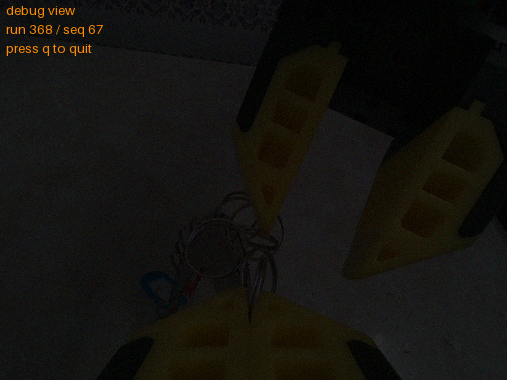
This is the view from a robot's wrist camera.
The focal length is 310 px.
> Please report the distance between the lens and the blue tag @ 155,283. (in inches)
About 9.8 in
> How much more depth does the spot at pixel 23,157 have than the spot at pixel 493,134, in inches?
About 9.8 in
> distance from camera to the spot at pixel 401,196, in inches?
About 3.8 in
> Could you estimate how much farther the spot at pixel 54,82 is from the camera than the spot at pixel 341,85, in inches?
About 12.7 in
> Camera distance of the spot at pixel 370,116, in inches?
About 5.7 in
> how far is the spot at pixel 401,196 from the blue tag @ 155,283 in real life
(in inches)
About 8.2 in
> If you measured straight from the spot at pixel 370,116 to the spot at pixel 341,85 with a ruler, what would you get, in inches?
About 0.9 in
